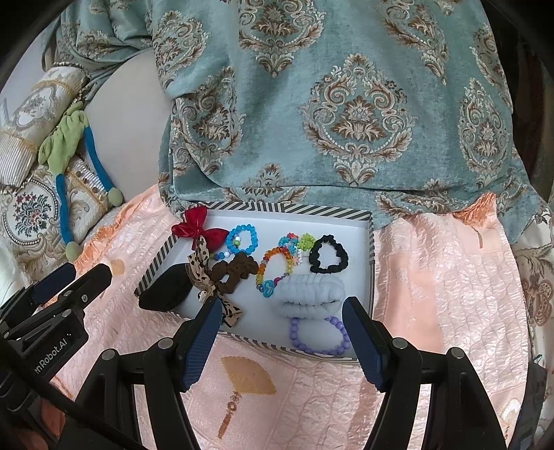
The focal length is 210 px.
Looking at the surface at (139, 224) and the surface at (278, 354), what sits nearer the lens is the surface at (278, 354).
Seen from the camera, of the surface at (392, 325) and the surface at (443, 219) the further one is the surface at (443, 219).
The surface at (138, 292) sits 27.3 cm from the camera.
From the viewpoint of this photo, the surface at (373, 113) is 30.2 cm away.
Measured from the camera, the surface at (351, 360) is 18.3 cm away.
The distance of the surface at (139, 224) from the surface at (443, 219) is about 64.5 cm.
